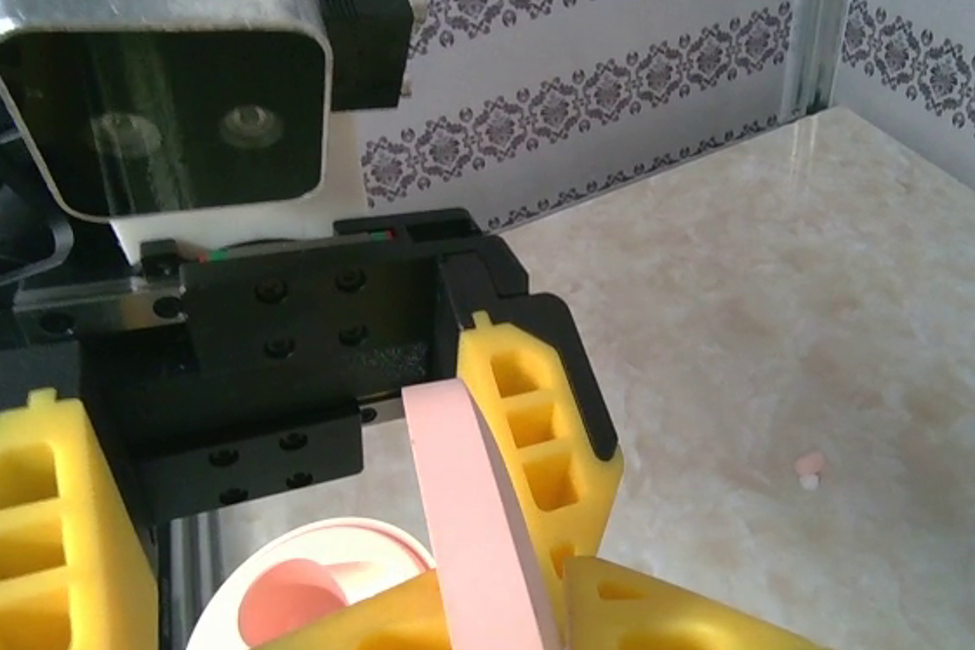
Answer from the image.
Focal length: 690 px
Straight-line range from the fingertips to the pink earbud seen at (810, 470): 42 centimetres.
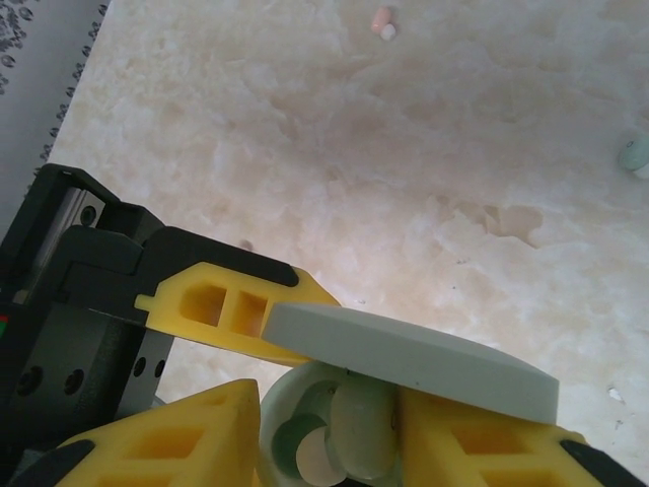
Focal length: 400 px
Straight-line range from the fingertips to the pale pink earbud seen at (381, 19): 33 centimetres.
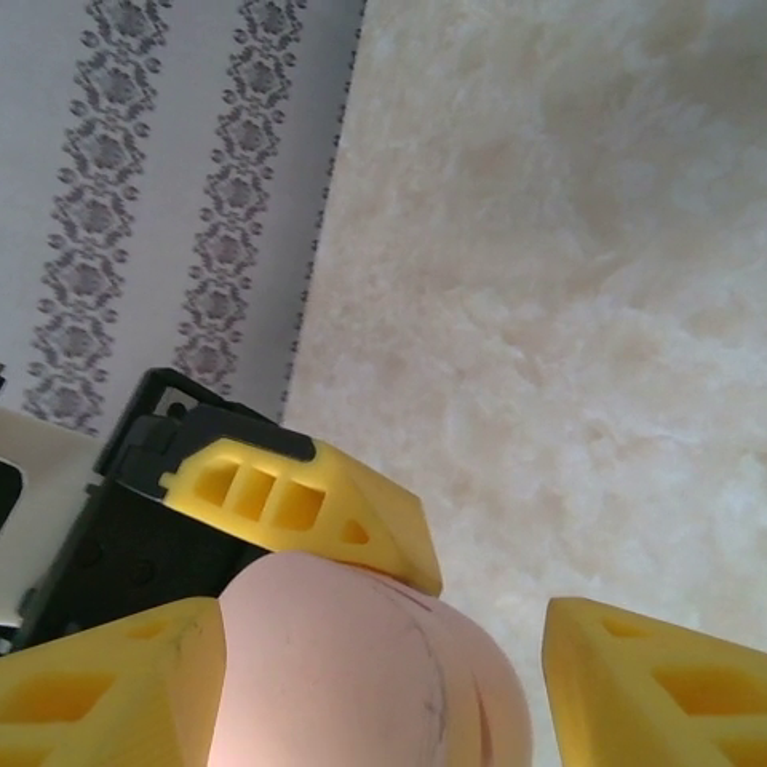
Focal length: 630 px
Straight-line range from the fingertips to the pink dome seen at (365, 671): 1 centimetre.
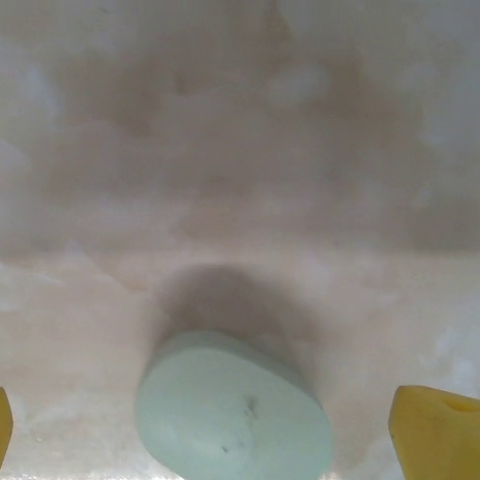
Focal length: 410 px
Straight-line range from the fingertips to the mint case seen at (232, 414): 2 centimetres.
